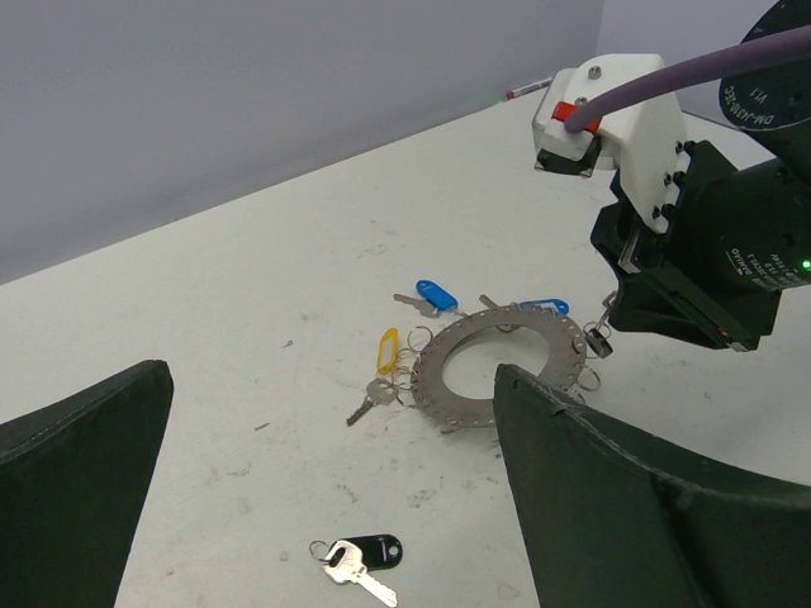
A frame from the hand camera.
**How far in the gripper's pointing direction does the small silver key near 346,569 lie beyond the fingertips?**
1.2cm

**Which side of the fingers is the black-tagged key near 384,551 on, and how far over?**
Right 2.8cm

**Approach-axis distance from fingertips to the blue-tagged key near 428,290, please.**
27.1cm

**Give the along-axis distance from the fingertip plane to the black-tagged key near 384,551.**
2.3cm

**gripper has to go left to reach the blue-tagged key near 428,290? (Y/N)**
N

